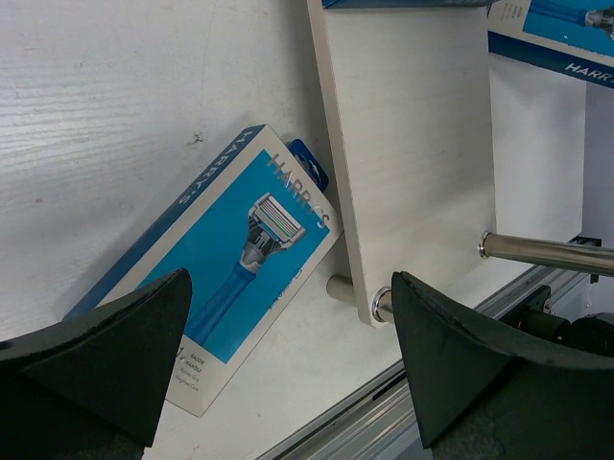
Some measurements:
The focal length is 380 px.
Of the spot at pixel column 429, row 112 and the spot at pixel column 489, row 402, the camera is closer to the spot at pixel column 489, row 402.
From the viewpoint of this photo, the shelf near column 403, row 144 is 31cm away.
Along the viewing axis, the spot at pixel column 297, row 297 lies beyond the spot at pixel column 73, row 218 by 11cm.
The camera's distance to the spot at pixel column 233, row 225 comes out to 27cm.
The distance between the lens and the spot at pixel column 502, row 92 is 49cm.
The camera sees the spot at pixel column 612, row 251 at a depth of 31cm.
